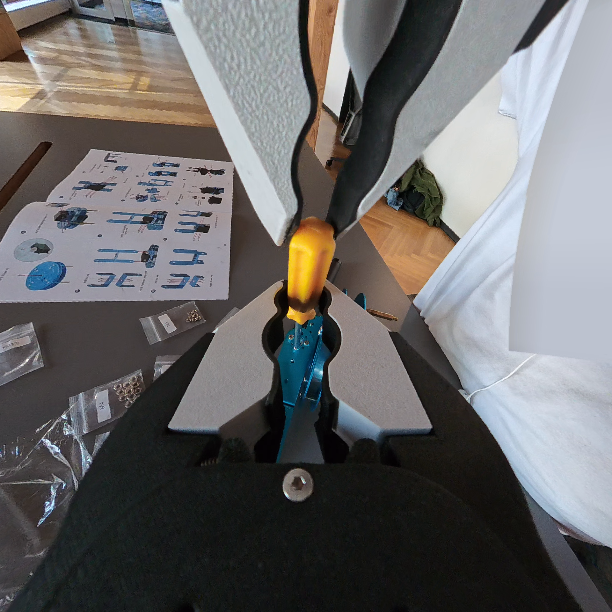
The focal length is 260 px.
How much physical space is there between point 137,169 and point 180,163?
3.42 inches

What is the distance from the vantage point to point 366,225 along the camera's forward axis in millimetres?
2541

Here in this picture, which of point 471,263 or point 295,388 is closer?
point 295,388

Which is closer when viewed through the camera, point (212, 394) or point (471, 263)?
point (212, 394)

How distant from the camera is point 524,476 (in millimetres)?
245

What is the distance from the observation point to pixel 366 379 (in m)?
0.077

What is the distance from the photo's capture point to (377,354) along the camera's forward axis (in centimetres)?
8.5

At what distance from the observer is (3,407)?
229 mm

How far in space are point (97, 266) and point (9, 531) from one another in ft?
0.901

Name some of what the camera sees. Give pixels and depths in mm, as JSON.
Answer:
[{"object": "yellow screwdriver handle", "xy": [308, 265], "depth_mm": 96}]

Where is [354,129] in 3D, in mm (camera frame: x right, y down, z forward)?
(548, -1985, 2894)

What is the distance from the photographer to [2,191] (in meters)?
0.413

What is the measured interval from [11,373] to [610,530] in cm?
52.9

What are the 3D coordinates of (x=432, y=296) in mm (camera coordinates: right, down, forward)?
(179, -14, 363)

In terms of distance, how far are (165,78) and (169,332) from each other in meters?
6.400

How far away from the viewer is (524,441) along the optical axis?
0.783 ft

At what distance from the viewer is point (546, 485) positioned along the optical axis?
0.226 meters
